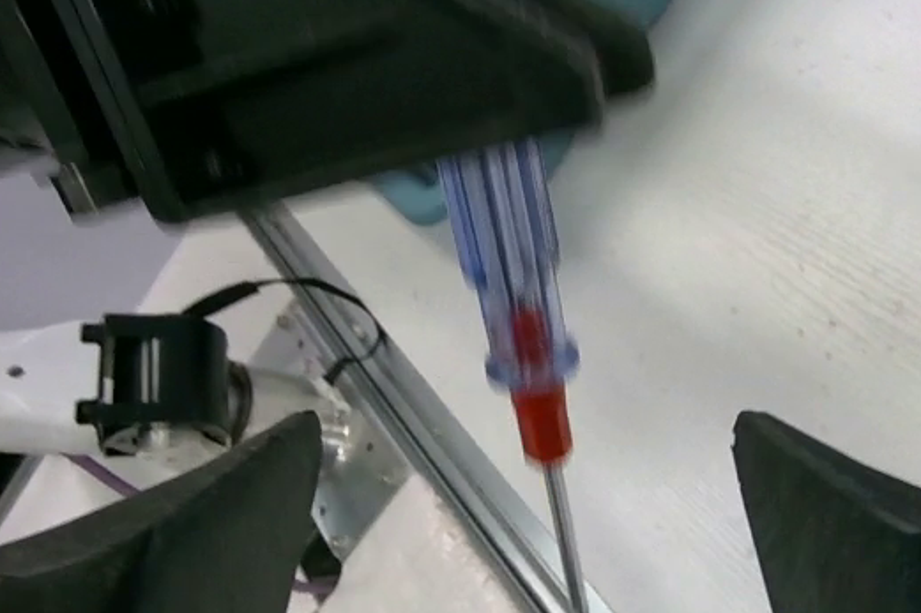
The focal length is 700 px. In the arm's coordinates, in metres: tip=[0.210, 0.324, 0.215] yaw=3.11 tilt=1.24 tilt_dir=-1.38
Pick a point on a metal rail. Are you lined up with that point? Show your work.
Metal rail: pixel (386, 387)
Spot straight below the gripper: (791, 501)
Gap right in the picture ≈ -0.266 m
Gap up in the picture ≈ 0.093 m
Picture right, in the arm's axes = (cos(yaw), sin(yaw)) = (cos(3.11), sin(3.11)) = (-1.000, 0.032)
Picture up, in the arm's axes = (-sin(yaw), cos(yaw)) = (-0.032, -1.000)
Move = gap right · picture right + gap up · picture up = -0.266 · (-1.000, 0.032) + 0.093 · (-0.032, -1.000) = (0.263, -0.102) m
Target = tip + move = (0.210, 0.324) + (0.263, -0.102) = (0.473, 0.222) m
Length of the move = √(0.263² + (-0.102)²) = 0.282 m
Lined up (within 0.02 m)? 0.282 ≥ 0.02, so no
